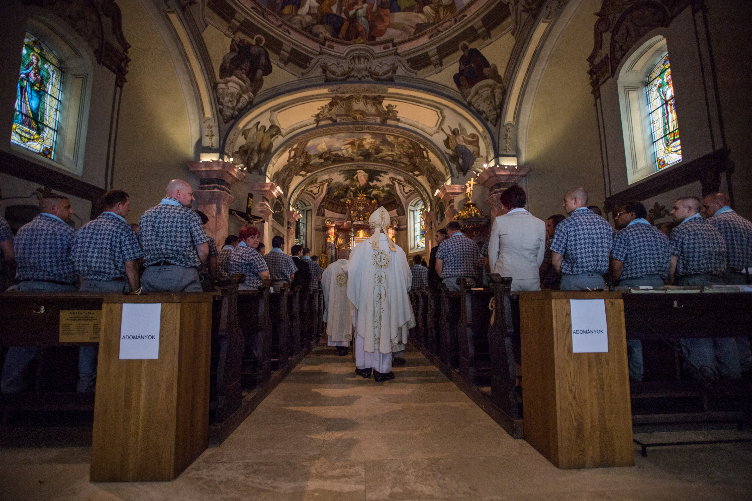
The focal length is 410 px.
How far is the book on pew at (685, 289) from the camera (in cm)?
260.0
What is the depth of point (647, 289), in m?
2.586
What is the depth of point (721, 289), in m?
2.607
